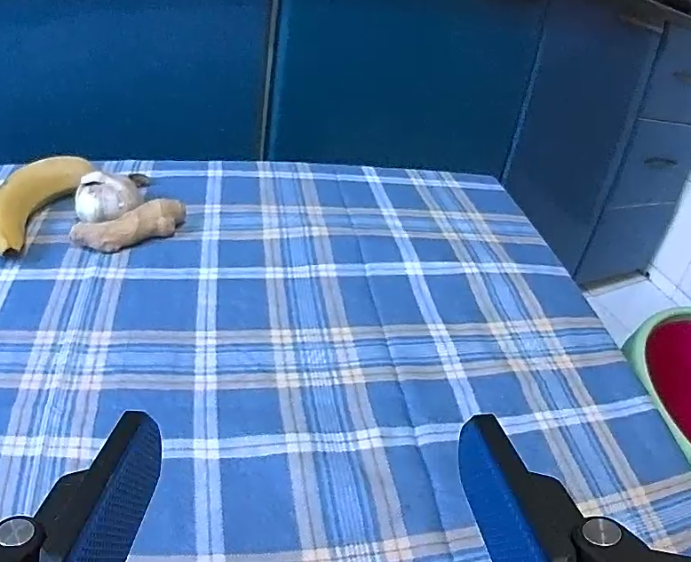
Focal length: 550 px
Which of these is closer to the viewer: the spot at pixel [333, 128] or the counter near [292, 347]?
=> The counter near [292, 347].
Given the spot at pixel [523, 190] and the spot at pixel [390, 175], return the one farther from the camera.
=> The spot at pixel [523, 190].
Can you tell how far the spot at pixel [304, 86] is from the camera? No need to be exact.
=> 0.71 m.
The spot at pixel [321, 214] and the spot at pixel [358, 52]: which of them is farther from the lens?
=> The spot at pixel [358, 52].
